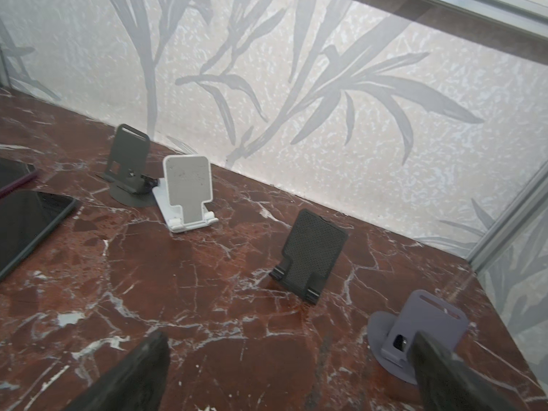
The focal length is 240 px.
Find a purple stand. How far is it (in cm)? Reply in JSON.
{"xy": [429, 314], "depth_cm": 26.0}
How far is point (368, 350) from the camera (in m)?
0.30
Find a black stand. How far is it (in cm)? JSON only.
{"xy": [130, 185], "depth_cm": 36.3}
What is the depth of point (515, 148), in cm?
45.7
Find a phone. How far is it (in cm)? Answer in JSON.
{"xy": [12, 227], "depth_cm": 28.9}
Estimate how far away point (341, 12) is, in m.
0.42
